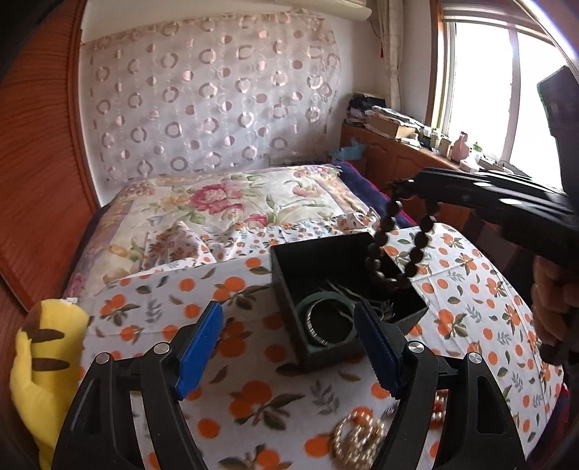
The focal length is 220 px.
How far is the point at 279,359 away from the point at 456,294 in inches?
10.66

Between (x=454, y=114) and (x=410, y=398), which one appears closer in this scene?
(x=410, y=398)

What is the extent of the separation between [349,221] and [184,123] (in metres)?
1.614

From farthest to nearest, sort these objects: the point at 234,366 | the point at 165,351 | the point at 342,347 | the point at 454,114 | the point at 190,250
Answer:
the point at 454,114, the point at 190,250, the point at 234,366, the point at 342,347, the point at 165,351

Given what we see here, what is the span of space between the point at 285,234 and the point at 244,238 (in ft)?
0.493

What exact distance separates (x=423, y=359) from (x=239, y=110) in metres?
2.041

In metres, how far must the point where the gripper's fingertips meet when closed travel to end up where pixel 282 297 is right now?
0.082

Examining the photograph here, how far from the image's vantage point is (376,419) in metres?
0.145

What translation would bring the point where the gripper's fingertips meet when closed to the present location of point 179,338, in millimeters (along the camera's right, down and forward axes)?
(-47, 5, -50)

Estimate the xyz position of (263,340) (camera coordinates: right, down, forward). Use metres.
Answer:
(-0.026, 0.097, 0.214)

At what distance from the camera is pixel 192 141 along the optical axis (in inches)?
65.23

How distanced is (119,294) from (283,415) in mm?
258

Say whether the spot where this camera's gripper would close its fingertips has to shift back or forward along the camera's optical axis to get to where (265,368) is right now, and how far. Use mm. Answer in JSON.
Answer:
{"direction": "forward", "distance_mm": 59}

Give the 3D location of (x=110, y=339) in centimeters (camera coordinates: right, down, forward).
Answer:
(-21.3, 11.2, 18.5)

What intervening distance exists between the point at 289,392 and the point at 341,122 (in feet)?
7.695

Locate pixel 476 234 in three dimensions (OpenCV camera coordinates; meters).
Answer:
(1.305, -0.080, 1.144)

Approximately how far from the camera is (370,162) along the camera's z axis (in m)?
1.777

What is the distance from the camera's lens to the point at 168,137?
1.547m

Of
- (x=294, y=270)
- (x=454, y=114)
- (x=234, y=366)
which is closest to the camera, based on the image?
(x=234, y=366)

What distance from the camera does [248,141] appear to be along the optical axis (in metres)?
1.839

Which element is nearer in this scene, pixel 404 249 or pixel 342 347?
pixel 342 347

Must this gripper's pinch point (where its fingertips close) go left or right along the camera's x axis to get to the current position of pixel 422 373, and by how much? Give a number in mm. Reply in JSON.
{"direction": "right", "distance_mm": 45}

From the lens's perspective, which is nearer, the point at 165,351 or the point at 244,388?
the point at 165,351

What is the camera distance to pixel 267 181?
117.1cm

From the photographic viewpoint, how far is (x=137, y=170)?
1.592 metres

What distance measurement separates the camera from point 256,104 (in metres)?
1.643

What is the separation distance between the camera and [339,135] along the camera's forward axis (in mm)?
2040
